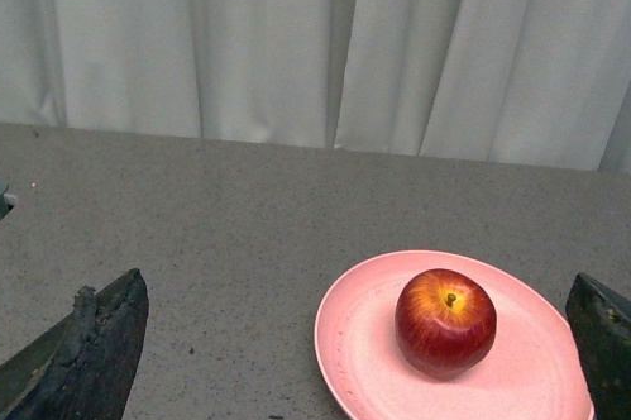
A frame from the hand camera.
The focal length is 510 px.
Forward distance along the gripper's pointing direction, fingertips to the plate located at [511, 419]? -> Roughly 16.9 centimeters ahead of the tips.
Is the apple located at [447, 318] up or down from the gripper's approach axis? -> Move down.
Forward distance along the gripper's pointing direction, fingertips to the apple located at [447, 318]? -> Roughly 20.4 centimeters ahead of the tips.
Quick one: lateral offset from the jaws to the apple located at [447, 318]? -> 9.6 centimeters right, more or less.
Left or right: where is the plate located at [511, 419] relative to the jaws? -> Right for the plate located at [511, 419].
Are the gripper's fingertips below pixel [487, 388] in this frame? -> No.
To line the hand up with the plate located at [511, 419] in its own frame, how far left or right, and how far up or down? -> You'd move 14.8 centimeters right and 27.5 centimeters down.
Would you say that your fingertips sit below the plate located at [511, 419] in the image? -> No.
